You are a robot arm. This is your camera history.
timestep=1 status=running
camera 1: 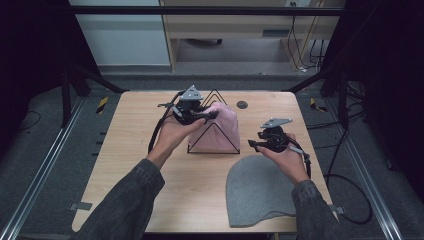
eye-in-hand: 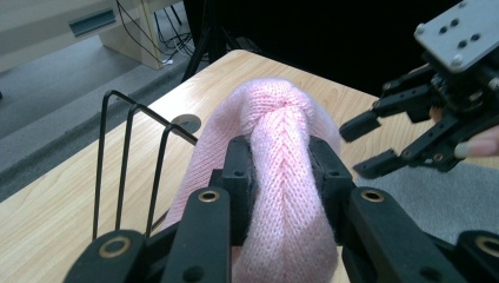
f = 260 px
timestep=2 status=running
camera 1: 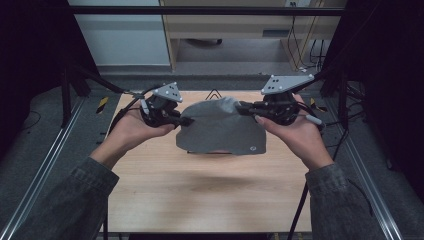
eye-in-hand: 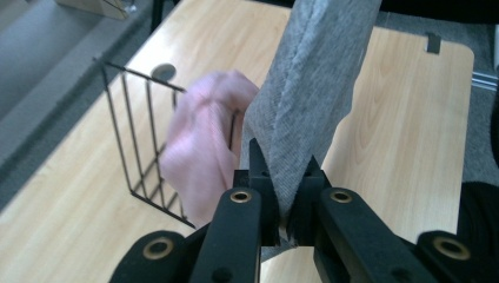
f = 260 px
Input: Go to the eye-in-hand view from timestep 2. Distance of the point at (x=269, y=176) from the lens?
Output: 8.5 centimetres
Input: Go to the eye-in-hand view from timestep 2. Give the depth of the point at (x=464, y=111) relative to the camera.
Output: 39.2 centimetres
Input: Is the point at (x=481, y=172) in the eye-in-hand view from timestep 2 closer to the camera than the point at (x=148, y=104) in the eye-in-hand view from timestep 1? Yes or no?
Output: Yes
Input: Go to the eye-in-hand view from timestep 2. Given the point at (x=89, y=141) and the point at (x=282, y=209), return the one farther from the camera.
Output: The point at (x=89, y=141)
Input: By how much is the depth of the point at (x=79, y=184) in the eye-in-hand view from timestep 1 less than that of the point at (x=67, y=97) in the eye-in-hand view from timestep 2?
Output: 93.9 centimetres
